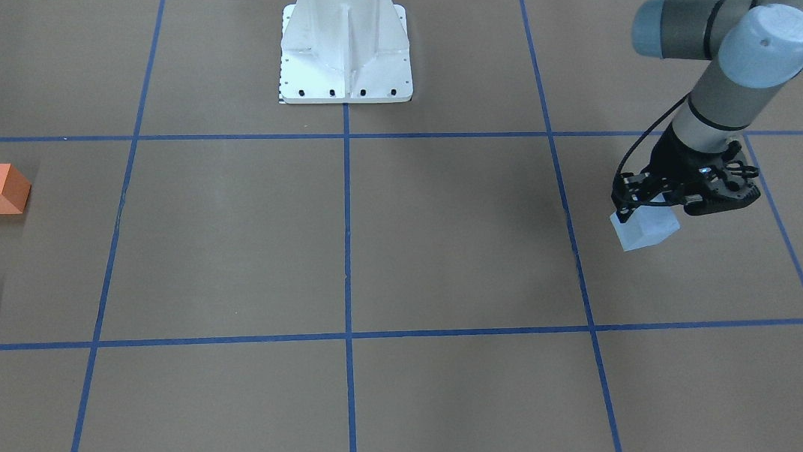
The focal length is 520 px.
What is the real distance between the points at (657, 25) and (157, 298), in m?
0.82
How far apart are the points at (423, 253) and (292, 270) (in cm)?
22.6
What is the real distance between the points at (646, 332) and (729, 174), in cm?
33.1
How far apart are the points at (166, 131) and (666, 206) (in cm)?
87.0
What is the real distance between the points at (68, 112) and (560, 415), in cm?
103.7
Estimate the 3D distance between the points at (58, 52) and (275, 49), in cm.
43.6
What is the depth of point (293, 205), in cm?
92.8
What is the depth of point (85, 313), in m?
0.83
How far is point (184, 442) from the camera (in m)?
0.75
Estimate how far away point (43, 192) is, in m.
0.92
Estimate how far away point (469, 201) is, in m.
0.95
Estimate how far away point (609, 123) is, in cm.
103.9
